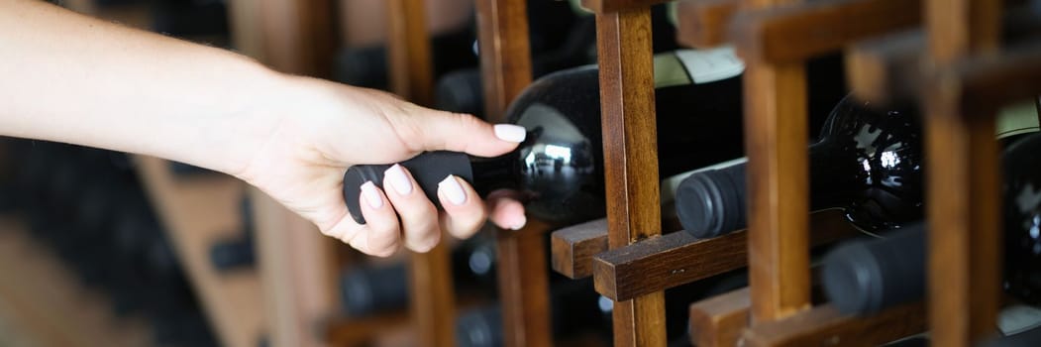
Operator: Let me know the depth of the wooden beam near (690, 258).
Robot: About 804 mm.
Operator: What is the depth value of the black bottle cap near (712, 201)?
Robot: About 755 mm.
Operator: What depth does the camera see the dark glass wine bottle near (577, 138) at?
Robot: About 881 mm.
Operator: How far back from the lens is the bottle lying on rack near (838, 175)?
Robot: About 808 mm.
Operator: distance camera the surface at (155, 56)
Robot: About 881 mm.
Operator: How far is the surface at (94, 57) beyond the surface at (697, 14) as seen from the camera?
Robot: About 184 mm.
Operator: Distance between the wooden beam near (690, 258) and the black bottle cap near (712, 201) please
Robot: About 56 mm.
Operator: At what distance from the camera does the surface at (1022, 188) appear?
Robot: About 737 mm.
